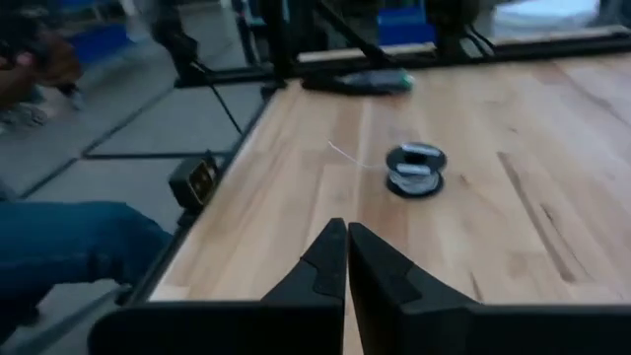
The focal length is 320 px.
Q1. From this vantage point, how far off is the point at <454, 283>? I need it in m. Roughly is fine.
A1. 0.27

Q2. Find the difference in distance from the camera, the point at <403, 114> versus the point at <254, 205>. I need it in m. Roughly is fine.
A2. 0.14

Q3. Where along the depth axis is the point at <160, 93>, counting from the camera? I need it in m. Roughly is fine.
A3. 3.15

